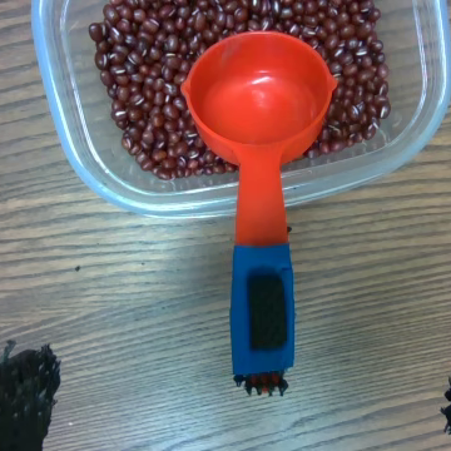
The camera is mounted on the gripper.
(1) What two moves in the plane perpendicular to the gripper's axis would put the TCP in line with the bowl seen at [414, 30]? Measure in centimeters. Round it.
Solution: Right by 7 cm / up by 7 cm.
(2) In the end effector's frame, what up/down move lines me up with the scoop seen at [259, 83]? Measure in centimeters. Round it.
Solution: Up by 5 cm.
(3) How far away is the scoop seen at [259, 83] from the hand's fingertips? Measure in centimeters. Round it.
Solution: 15 cm.
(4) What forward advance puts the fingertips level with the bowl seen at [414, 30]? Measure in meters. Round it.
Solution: 0.12 m.
